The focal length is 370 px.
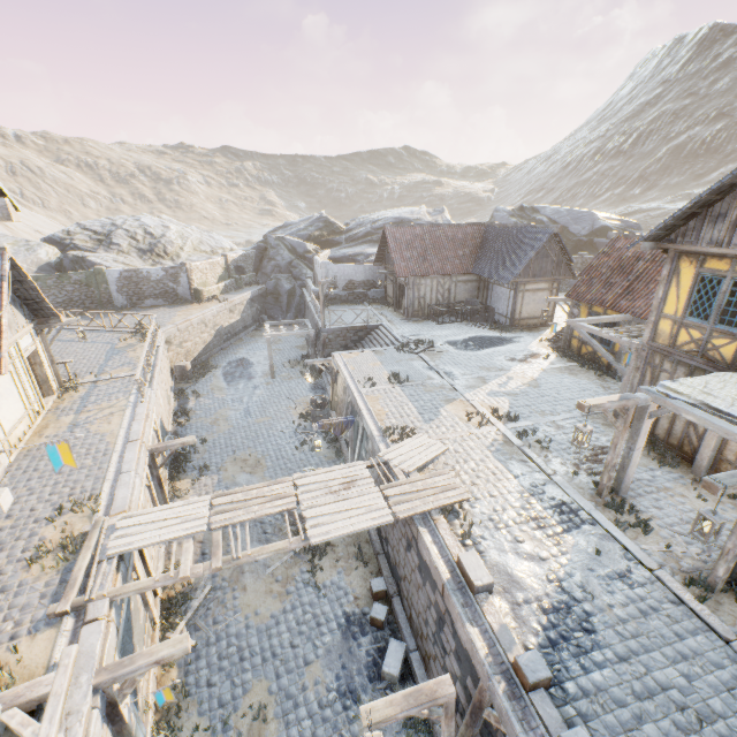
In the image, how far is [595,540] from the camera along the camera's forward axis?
8.45 m

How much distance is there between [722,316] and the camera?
973 cm

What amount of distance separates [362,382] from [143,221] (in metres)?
36.2

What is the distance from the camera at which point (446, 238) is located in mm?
26125

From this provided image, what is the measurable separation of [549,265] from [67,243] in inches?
1542

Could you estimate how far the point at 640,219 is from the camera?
5238 cm

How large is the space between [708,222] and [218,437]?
65.2ft

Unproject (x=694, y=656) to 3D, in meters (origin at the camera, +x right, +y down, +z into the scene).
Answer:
(5.54, 4.89, 6.25)

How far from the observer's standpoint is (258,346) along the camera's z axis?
3059 cm

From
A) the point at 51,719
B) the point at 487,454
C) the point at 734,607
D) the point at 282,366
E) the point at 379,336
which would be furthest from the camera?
the point at 282,366

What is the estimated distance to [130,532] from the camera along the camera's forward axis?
8.44m

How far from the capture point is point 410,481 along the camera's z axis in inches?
390

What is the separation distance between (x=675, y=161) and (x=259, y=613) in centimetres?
10971

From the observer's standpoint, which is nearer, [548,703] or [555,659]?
[548,703]

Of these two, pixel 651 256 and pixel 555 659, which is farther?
pixel 651 256

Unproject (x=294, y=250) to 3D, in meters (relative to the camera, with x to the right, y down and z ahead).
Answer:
(-7.64, -12.14, 37.91)

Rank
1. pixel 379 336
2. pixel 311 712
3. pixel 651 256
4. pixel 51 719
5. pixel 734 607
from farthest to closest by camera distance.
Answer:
pixel 379 336, pixel 651 256, pixel 311 712, pixel 734 607, pixel 51 719

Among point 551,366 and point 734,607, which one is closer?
point 734,607

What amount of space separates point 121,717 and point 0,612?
320 cm

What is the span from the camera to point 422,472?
10.7m

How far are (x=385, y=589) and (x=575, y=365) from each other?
13.6 m

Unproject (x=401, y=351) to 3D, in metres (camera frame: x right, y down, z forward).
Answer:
(1.77, -0.90, 19.86)

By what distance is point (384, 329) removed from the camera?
78.5ft
